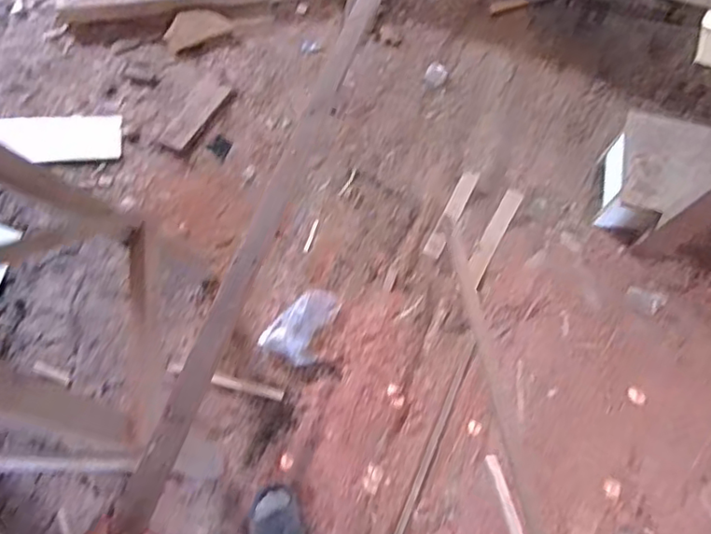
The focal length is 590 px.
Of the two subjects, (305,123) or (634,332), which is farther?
(305,123)

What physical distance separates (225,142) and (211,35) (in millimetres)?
388

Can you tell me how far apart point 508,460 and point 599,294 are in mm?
530

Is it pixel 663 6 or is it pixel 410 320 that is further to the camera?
pixel 663 6

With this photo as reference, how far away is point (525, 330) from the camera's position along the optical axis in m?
1.59

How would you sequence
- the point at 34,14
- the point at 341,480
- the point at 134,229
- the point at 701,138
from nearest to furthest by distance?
1. the point at 134,229
2. the point at 341,480
3. the point at 701,138
4. the point at 34,14

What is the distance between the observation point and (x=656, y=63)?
186.8cm

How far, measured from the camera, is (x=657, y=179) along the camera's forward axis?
1.53 meters

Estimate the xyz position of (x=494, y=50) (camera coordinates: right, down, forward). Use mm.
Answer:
(436, -681, 1903)

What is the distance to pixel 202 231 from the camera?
1.64 meters

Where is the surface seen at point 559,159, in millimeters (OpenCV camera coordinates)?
(596, -314, 1759)

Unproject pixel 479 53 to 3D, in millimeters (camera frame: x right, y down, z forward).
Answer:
(389, -672, 1901)

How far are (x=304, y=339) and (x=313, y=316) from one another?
0.07 meters

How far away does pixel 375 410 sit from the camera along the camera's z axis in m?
1.49

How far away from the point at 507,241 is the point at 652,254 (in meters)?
0.37

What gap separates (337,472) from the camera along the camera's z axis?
142.6cm

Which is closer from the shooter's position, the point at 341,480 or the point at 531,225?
the point at 341,480

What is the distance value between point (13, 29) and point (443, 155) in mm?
1387

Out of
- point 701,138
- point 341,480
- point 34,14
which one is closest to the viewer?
point 341,480

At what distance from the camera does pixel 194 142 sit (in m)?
1.75

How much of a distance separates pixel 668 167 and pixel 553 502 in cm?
88.9

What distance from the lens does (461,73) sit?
1.88 m

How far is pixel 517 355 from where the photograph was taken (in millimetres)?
1570
